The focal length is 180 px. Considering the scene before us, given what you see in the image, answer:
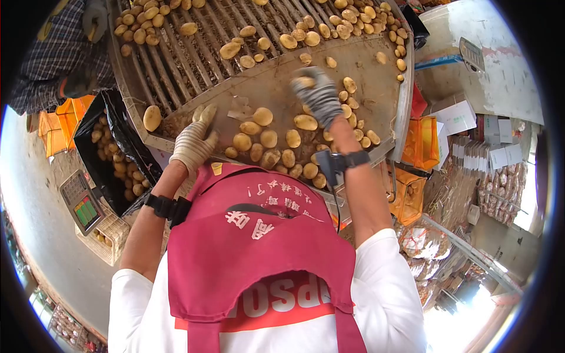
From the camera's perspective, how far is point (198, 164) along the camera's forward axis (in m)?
0.33

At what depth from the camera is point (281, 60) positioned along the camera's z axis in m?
0.40

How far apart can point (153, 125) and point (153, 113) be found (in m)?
0.03

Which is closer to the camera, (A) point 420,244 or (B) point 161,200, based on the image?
(B) point 161,200

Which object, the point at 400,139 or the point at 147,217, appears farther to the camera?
the point at 400,139

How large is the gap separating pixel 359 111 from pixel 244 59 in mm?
368

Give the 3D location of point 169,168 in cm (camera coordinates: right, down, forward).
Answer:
(-19.9, -1.3, 30.1)

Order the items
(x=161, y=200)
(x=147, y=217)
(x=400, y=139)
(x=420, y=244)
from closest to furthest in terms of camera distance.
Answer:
(x=147, y=217)
(x=161, y=200)
(x=400, y=139)
(x=420, y=244)

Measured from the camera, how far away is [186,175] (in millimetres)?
315

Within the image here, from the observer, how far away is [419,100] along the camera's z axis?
0.71 meters

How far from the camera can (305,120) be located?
1.411 feet

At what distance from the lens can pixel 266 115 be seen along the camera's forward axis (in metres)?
0.41

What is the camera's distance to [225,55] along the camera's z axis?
35.0cm

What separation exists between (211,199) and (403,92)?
694 mm

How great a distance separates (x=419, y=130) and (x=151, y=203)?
112.0 centimetres

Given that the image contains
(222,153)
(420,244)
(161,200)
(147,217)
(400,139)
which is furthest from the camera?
(420,244)

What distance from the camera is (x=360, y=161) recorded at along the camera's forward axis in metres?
0.30

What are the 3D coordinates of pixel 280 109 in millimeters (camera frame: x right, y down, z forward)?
(16, -169, 445)

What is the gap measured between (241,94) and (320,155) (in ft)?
0.80

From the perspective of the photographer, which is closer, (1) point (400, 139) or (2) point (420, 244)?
(1) point (400, 139)

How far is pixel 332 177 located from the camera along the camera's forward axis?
0.33 meters

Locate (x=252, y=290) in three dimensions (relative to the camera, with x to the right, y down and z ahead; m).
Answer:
(-0.023, 0.119, 0.157)

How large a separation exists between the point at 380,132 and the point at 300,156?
31.0 centimetres
